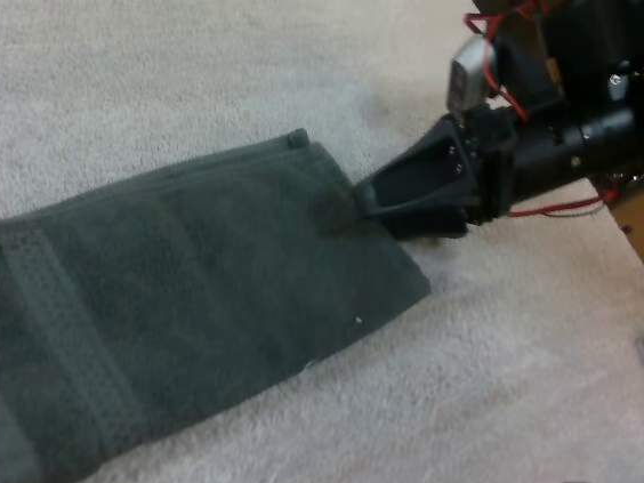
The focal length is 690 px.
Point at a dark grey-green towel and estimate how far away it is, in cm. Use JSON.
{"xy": [89, 324], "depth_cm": 33.9}
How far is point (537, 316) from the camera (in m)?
0.501
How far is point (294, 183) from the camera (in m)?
0.440
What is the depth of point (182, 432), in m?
0.340
